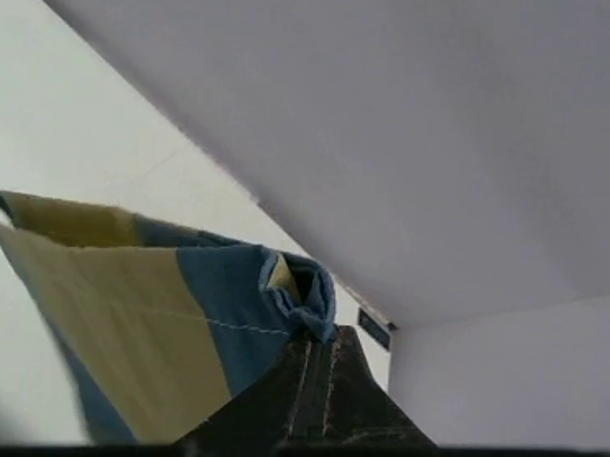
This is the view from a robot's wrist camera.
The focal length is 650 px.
Input: If you measured straight from the spot at x=235, y=209 to the spot at x=272, y=380 with a ruler, what would you get?
Output: Estimated: 29.1 in.
Input: How far back from the lens is the spot at x=235, y=209?
Output: Approximately 33.0 in.
Input: Find the distance between the spot at x=50, y=33 and the camera.
Output: That's 26.3 in.
Input: From where the camera stands, is the spot at x=272, y=380 or the spot at x=186, y=217 closer?
Output: The closer one is the spot at x=272, y=380.
Input: Range to the spot at x=390, y=372?
Output: Roughly 44.1 in from the viewpoint.
Input: The spot at x=390, y=372 from the spot at x=186, y=217, distance?
Output: That's roughly 20.9 in.
Input: What's the 3D distance the spot at x=50, y=33 to the spot at x=142, y=92?
Output: Close to 4.8 in.
